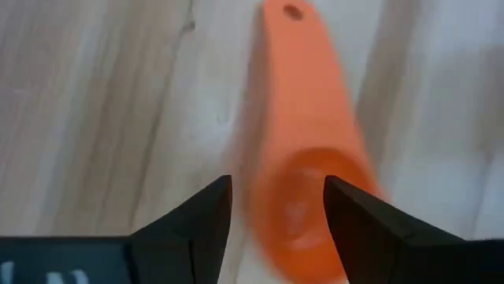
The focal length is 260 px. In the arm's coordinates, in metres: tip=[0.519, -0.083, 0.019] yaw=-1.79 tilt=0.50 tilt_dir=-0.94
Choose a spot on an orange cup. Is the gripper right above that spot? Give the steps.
Orange cup: at (306, 181)
Going straight down, the gripper lands at: (280, 187)
Error right in the image ≈ 0.013 m
Error up in the image ≈ 0.002 m
Image right, in the arm's axes = (cos(yaw), sin(yaw)) = (cos(-1.79), sin(-1.79)) = (-0.217, -0.976)
Image up, in the arm's axes = (-sin(yaw), cos(yaw)) = (0.976, -0.217)
Move = error right * image right + error up * image up = 0.013 * (-0.217, -0.976) + 0.002 * (0.976, -0.217) = (-0.001, -0.013) m
New position = tip + move = (0.519, -0.083) + (-0.001, -0.013) = (0.518, -0.096) m
Distance to move = sqrt((-0.001)^2 + (-0.013)^2) = 0.013 m
Lined up (within 0.02 m)? 0.013 < 0.02, so yes
